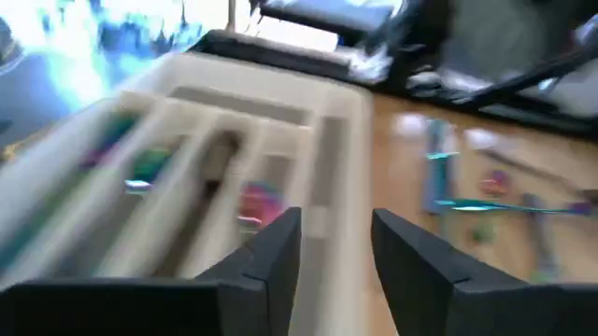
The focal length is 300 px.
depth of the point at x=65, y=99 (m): 0.398
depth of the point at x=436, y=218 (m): 0.347
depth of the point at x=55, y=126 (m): 0.291
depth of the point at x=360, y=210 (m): 0.308
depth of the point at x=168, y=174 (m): 0.289
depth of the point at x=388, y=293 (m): 0.089
